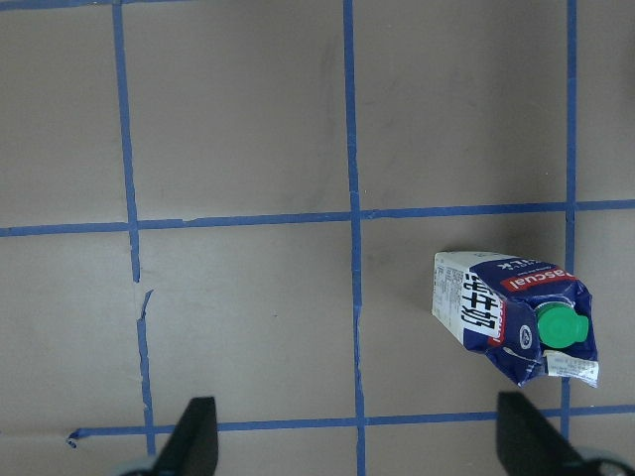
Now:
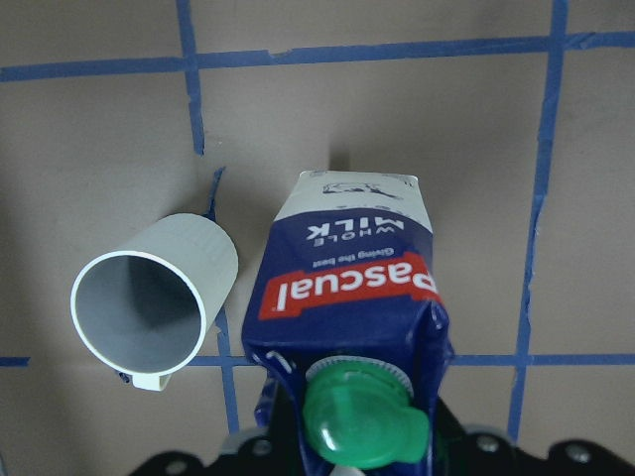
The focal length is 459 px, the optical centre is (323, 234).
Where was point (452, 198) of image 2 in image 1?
[302, 308]
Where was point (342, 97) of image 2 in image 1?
[229, 246]
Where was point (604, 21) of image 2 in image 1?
[381, 203]
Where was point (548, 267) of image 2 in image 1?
[369, 353]
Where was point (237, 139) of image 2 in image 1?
[162, 272]
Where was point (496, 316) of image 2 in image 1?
[339, 389]
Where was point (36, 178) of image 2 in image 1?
[22, 298]
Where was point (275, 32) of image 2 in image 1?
[186, 208]
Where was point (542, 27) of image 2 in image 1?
[345, 206]
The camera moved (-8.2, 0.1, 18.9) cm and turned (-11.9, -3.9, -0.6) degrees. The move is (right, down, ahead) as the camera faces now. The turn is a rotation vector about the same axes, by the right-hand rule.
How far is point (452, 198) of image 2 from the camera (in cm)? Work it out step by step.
Same point in image 1: (302, 308)
Lens distortion: small
With the camera's turn undone = (302, 308) rotated by (11.9, 3.9, 0.6) degrees = (333, 212)
Shift in x = 333 - 452 = -119 px
Pixels from centre = 333 - 323 = 10 px
Depth = (focal length * move right - pixels from centre * move ahead) / shift = (459 * (-8.2) - 10 * 18.9) / (-119) = (-3763.8 - 189) / (-119) = -3952.8 / (-119) = 33.2 cm
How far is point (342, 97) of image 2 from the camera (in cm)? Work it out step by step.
Same point in image 1: (229, 246)
Lens distortion: small
With the camera's turn undone = (229, 246) rotated by (11.9, 3.9, 0.6) degrees = (260, 149)
Shift in x = 260 - 342 = -82 px
Pixels from centre = 260 - 323 = -63 px
Depth = (focal length * move right - pixels from centre * move ahead) / shift = (459 * (-8.2) - (-63) * 18.9) / (-82) = (-3763.8 - (-1190.7)) / (-82) = -2573.1 / (-82) = 31.4 cm
